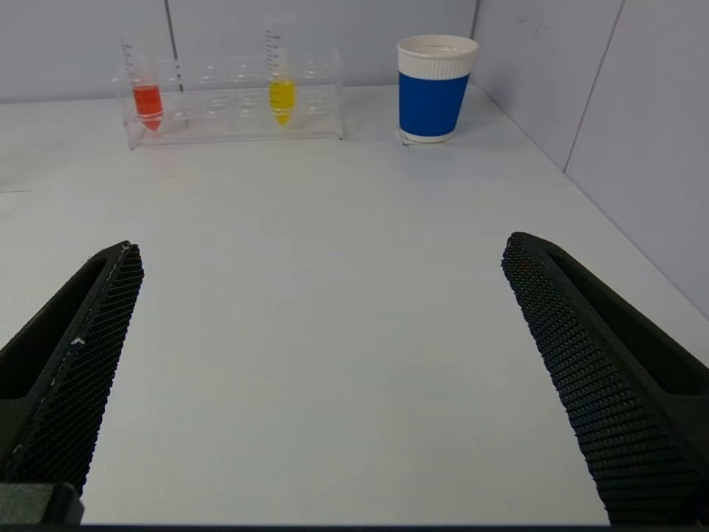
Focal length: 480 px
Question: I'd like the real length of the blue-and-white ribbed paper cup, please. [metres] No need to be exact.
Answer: It's about 0.11 m long.

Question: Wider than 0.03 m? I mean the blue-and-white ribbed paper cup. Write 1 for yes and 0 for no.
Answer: 1

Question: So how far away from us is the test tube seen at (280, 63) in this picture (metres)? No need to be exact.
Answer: Depth: 0.50 m.

